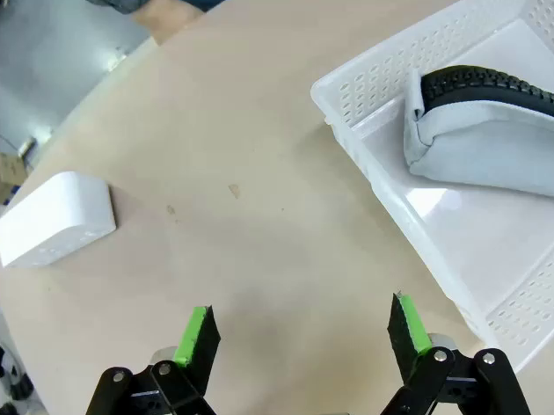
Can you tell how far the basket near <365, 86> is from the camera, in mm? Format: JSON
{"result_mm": 198}
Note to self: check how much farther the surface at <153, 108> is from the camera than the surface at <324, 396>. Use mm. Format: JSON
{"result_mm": 68}
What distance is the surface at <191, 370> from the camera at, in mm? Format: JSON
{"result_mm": 101}
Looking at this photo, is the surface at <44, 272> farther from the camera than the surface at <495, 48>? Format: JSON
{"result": true}
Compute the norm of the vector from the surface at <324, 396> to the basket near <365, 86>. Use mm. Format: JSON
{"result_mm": 234}
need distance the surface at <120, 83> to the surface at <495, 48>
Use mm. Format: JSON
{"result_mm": 394}
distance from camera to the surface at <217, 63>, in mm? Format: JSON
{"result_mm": 285}
